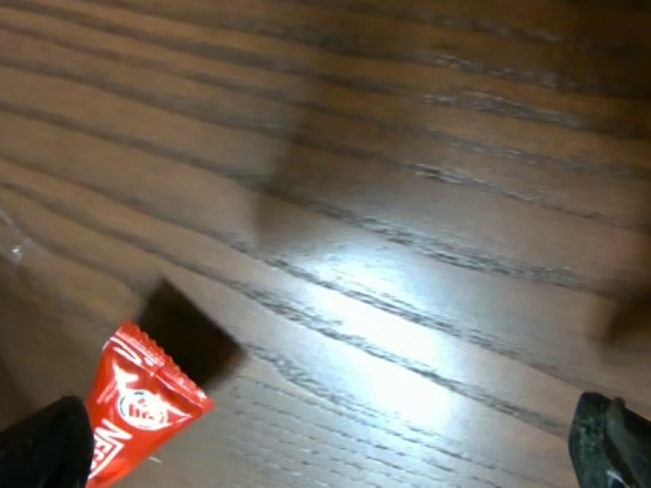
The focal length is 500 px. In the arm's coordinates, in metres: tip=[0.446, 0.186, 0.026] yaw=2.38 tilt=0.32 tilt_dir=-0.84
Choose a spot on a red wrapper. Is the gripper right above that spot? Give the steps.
Red wrapper: at (145, 402)
Spot straight below the gripper: (366, 343)
Gap right in the picture ≈ -0.059 m
Gap up in the picture ≈ -0.023 m
Picture right, in the arm's axes = (cos(yaw), sin(yaw)) = (cos(2.38), sin(2.38)) = (-0.724, 0.690)
Picture up, in the arm's axes = (-sin(yaw), cos(yaw)) = (-0.690, -0.724)
Move = gap right × picture right + gap up × picture up = -0.059 × (-0.724, 0.690) + (-0.023) × (-0.690, -0.724) = (0.059, -0.024) m
New position = tip + move = (0.446, 0.186) + (0.059, -0.024) = (0.505, 0.162) m
Distance to move = √(0.059² + (-0.024)²) = 0.064 m
Lined up (within 0.02 m)? 0.064 ≥ 0.02, so no
